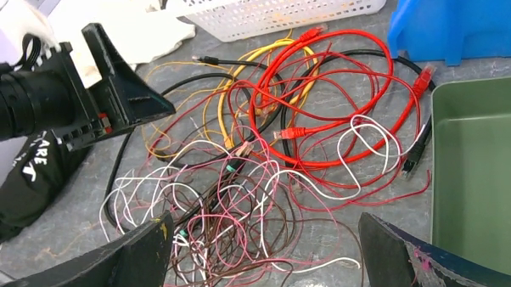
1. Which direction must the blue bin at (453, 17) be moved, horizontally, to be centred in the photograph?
Left.
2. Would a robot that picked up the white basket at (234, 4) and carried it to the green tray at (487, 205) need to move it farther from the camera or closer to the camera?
Closer.
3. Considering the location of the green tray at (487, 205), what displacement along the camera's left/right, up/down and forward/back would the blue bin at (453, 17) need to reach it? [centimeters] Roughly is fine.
Right by 2 centimetres, down by 18 centimetres and back by 2 centimetres.
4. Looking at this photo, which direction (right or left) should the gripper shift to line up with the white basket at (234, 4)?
Left.
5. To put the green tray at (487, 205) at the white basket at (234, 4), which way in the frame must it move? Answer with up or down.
Up.
